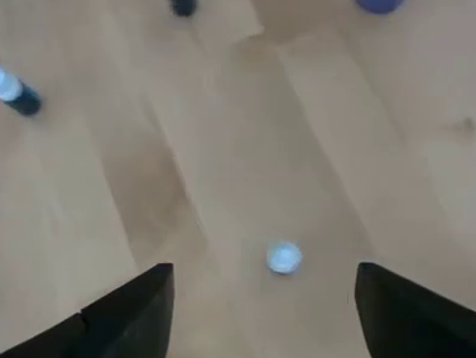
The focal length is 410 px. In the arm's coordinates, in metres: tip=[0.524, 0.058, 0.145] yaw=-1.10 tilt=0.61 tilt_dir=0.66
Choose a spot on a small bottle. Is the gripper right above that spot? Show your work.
Small bottle: pixel (5, 87)
Where the gripper would land: (278, 295)
Offset right in the picture: about -0.173 m
Offset up in the picture: about 0.133 m
Picture right, in the arm's axes = (cos(yaw), sin(yaw)) = (cos(-1.10), sin(-1.10)) = (0.454, -0.891)
Picture up, in the arm's axes = (-sin(yaw), cos(yaw)) = (0.891, 0.454)
Move = offset right * picture right + offset up * picture up = -0.173 * (0.454, -0.891) + 0.133 * (0.891, 0.454) = (0.040, 0.215) m
Goal = tip + move = (0.524, 0.058) + (0.040, 0.215) = (0.564, 0.273) m
Distance to move = sqrt(0.040^2 + 0.215^2) = 0.219 m
Lined up (within 0.02 m)? 0.219 >= 0.02, so no
